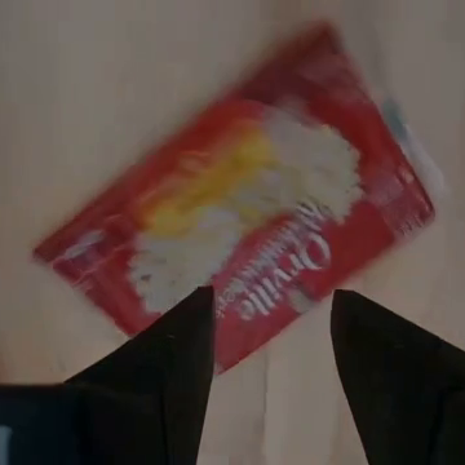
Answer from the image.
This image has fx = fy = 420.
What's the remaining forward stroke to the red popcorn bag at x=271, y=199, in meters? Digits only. 0.092
